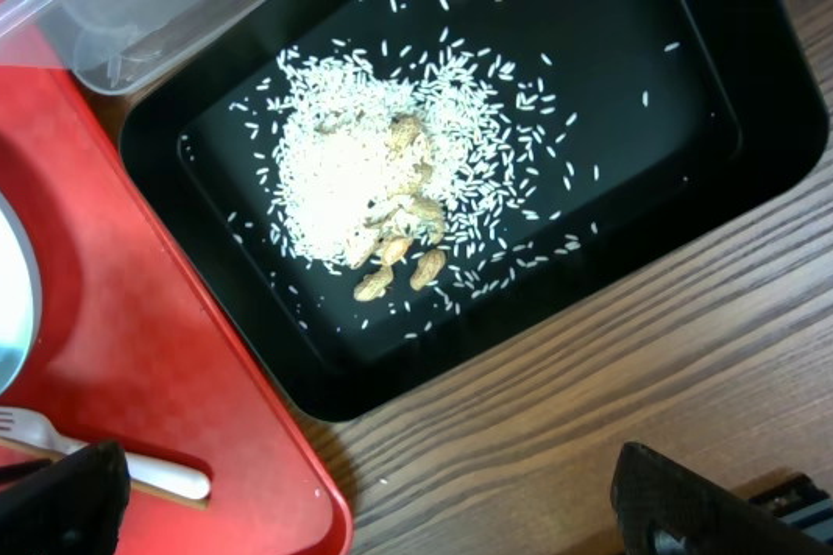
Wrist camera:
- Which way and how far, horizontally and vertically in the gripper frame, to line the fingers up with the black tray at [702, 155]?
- 6.5 inches right, then 0.9 inches up
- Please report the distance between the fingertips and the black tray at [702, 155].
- 9.7 inches
